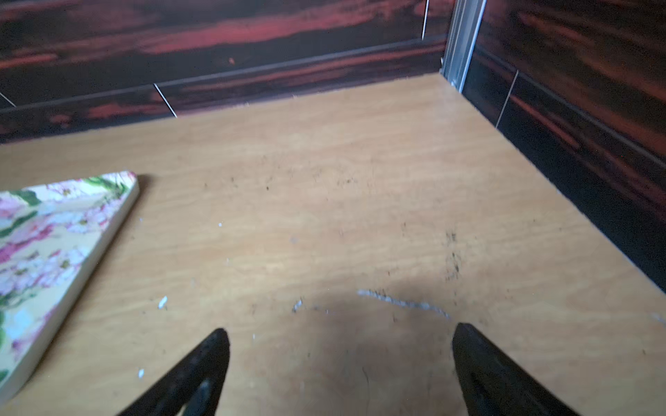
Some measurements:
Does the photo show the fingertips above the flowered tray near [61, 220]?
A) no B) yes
A)

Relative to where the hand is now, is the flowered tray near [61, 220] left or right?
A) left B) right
A)

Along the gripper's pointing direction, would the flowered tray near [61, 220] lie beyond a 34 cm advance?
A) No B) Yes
A)

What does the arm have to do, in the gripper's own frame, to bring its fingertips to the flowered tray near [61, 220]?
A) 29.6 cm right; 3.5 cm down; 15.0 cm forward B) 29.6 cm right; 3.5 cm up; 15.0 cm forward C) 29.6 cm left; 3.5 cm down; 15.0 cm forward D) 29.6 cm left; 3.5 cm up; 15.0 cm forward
C)

